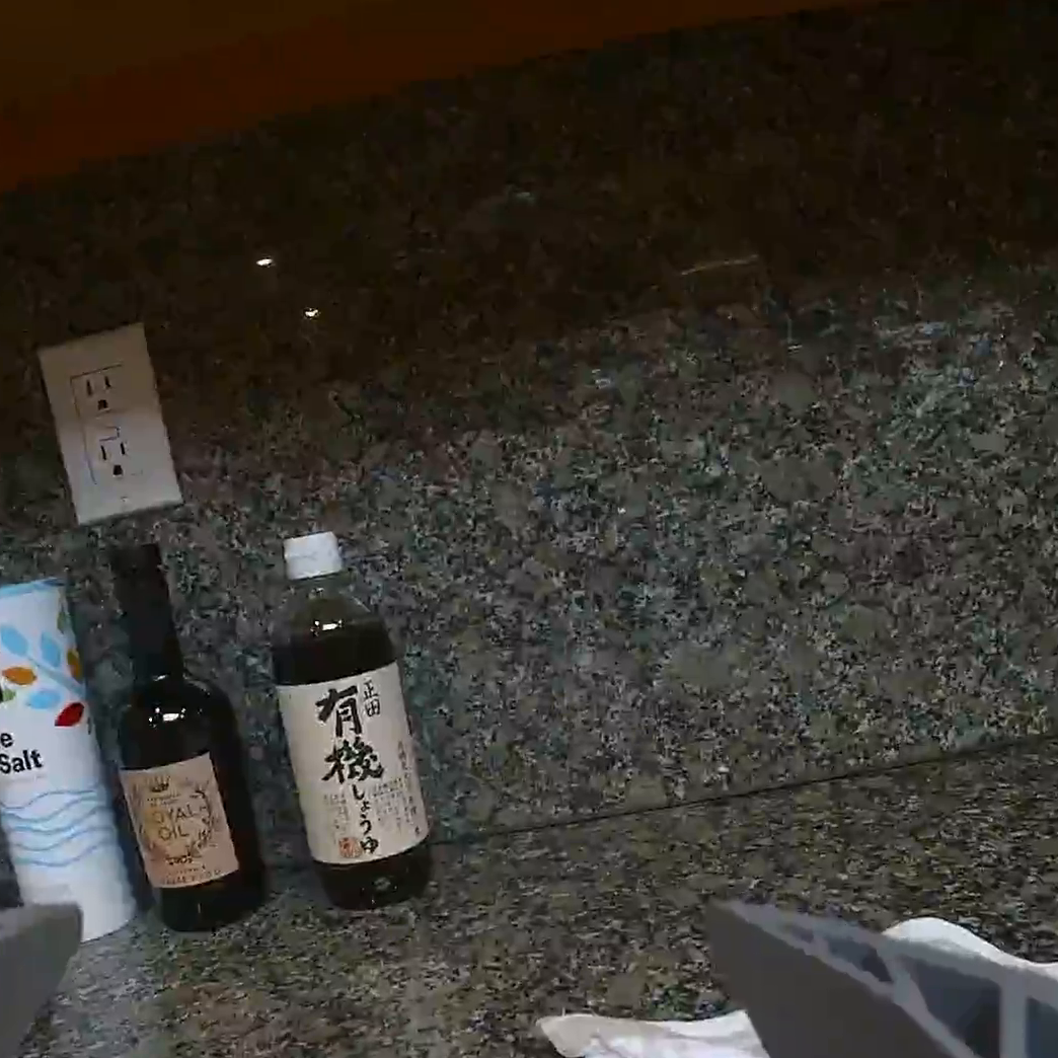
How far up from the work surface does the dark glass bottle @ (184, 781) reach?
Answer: about 0.156 metres
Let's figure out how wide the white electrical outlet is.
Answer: about 0.067 metres
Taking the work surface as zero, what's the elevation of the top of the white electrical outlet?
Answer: about 0.343 metres
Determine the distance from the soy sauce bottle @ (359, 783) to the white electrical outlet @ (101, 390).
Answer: about 0.290 metres
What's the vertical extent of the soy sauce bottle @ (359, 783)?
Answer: about 0.181 metres
